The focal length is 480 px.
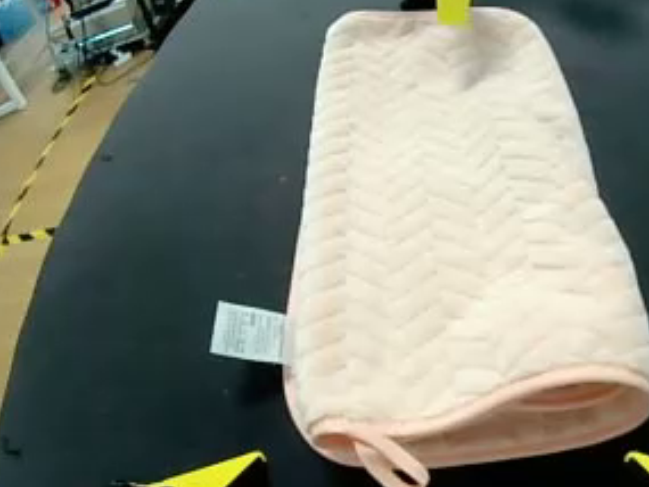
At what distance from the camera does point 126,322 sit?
308 millimetres

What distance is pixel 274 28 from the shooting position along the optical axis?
0.499m

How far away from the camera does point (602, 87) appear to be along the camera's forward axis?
342 millimetres

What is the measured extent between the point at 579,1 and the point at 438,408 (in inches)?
18.89

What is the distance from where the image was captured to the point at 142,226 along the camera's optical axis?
0.357 m

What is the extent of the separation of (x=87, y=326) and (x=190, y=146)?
17.0 cm

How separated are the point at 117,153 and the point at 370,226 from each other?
292 mm

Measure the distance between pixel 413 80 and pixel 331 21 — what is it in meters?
0.208

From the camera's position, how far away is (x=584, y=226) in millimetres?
217

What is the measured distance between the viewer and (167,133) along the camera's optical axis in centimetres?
42.2

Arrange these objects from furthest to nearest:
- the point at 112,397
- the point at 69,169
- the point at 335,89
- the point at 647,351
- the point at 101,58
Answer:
the point at 101,58 → the point at 69,169 → the point at 335,89 → the point at 112,397 → the point at 647,351

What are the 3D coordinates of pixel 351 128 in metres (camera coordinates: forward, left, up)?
(0.304, -0.016, 0.074)

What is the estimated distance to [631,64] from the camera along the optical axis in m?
0.356

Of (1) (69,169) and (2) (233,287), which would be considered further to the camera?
(1) (69,169)

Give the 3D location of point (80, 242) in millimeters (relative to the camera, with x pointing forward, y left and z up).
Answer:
(368, 206, 4)

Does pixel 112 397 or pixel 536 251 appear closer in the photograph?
pixel 536 251

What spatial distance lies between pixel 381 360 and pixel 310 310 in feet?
0.146

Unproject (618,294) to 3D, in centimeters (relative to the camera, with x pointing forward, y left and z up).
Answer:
(18.4, -12.9, -2.2)

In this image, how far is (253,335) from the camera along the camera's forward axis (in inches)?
10.06

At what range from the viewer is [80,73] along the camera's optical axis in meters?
2.209

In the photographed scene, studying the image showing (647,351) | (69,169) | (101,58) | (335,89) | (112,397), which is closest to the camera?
(647,351)

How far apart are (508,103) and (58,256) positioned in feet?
1.208

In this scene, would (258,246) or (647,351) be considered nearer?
(647,351)
